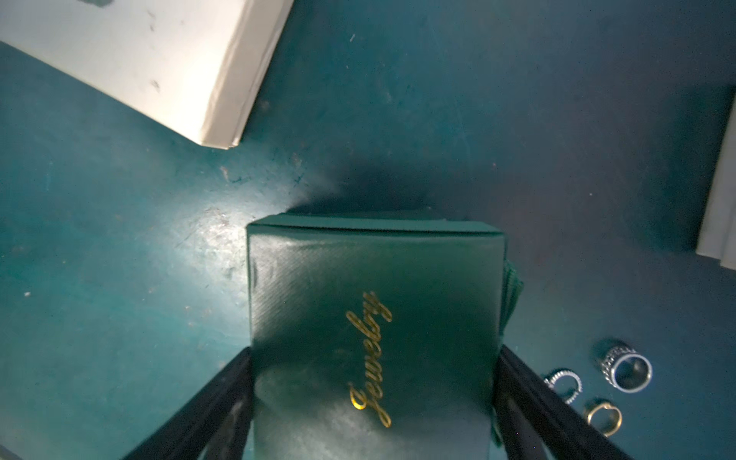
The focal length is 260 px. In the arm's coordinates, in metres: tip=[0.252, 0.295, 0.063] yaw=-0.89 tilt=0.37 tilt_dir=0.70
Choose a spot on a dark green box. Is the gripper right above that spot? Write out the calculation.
Dark green box: pixel (374, 303)
Going straight down, the gripper lands at: (380, 372)
Offset right in the image ≈ -0.003 m
Offset up in the image ≈ 0.028 m
Image right, in the arm's axes = (cos(yaw), sin(yaw)) = (cos(-0.89), sin(-0.89)) = (0.629, -0.777)
Image up, in the arm's axes = (-sin(yaw), cos(yaw)) = (0.777, 0.629)
Move = offset right × image right + offset up × image up = -0.003 × (0.629, -0.777) + 0.028 × (0.777, 0.629) = (0.020, 0.020) m
New position = tip + move = (0.252, 0.295) + (0.020, 0.020) = (0.272, 0.315) m
Length of the move = √(0.020² + 0.020²) = 0.028 m
Lined up (within 0.02 m)? 0.028 ≥ 0.02, so no
